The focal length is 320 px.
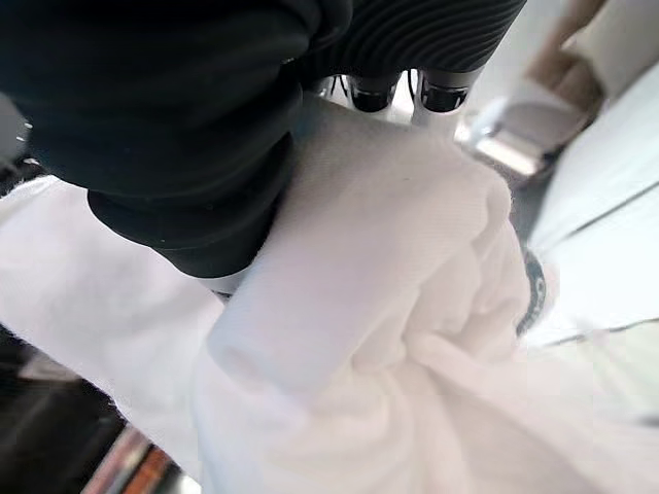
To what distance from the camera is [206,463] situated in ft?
0.301

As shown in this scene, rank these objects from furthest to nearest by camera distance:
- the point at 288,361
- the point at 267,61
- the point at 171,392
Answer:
the point at 171,392
the point at 288,361
the point at 267,61

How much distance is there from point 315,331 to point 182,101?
59mm

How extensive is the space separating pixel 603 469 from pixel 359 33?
0.193 metres

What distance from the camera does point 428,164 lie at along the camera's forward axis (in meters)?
0.088

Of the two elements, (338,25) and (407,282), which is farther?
(407,282)

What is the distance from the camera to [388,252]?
0.083 m

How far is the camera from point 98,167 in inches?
2.55

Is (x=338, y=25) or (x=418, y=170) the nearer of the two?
(x=338, y=25)

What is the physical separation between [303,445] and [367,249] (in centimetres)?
5.5

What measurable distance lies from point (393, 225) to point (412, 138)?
0.027 meters

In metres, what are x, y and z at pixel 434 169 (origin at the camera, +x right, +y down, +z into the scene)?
(0.032, -0.025, 0.088)

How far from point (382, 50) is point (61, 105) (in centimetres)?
6.3

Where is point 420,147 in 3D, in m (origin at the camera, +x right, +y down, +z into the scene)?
(0.029, -0.032, 0.090)

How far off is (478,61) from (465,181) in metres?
0.030

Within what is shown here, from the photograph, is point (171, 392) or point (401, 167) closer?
point (401, 167)

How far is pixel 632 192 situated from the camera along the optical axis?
0.800m

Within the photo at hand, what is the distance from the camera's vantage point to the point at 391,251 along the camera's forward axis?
3.29 inches

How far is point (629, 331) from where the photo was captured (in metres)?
0.616

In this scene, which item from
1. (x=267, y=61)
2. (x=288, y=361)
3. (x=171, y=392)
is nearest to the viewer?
(x=267, y=61)

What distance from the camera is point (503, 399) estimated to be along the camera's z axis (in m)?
0.109

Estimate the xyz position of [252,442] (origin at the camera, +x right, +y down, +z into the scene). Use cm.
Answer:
(-1.6, 4.7, 8.6)

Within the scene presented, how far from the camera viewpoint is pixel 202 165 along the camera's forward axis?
61 mm
